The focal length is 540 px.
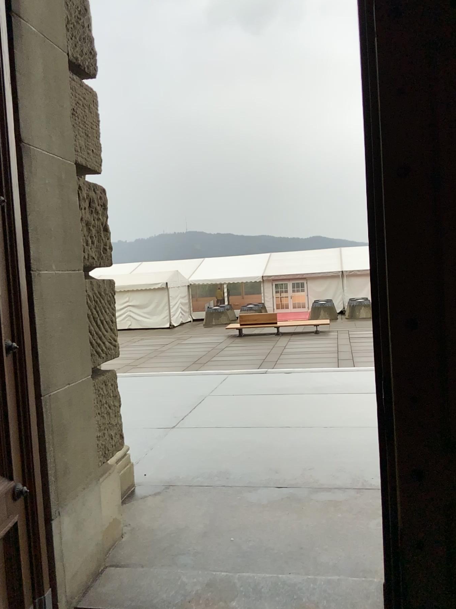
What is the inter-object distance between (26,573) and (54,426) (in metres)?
0.55

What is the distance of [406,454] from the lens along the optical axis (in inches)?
73.9

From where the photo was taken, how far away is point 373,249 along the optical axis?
1899 millimetres

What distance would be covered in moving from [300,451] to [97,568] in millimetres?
1858

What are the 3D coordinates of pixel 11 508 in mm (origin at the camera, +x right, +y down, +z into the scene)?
(-747, 701, 1872)

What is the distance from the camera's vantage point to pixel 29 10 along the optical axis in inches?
86.0

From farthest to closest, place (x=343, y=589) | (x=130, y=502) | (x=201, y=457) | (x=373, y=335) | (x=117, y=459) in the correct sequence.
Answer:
(x=201, y=457) → (x=130, y=502) → (x=117, y=459) → (x=343, y=589) → (x=373, y=335)

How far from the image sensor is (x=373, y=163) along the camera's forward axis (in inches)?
74.4

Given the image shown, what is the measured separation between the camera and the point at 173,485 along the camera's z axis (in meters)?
3.71

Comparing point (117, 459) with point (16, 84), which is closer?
point (16, 84)

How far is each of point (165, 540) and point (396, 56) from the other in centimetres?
252

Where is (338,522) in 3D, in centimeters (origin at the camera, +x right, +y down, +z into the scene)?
(61, 120, 298)

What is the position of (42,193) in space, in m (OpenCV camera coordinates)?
(-0.77, -0.46, 2.24)

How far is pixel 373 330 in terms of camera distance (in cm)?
194

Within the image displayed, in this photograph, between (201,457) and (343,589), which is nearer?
(343,589)

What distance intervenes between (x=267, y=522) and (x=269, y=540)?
0.21m

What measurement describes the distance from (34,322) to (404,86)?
62.7 inches

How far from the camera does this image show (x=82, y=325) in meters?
2.59

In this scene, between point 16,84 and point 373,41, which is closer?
point 373,41

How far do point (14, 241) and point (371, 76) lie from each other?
1.41 meters

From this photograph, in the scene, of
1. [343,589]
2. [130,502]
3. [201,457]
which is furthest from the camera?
[201,457]

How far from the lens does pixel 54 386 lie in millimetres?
2276

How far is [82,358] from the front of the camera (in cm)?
257
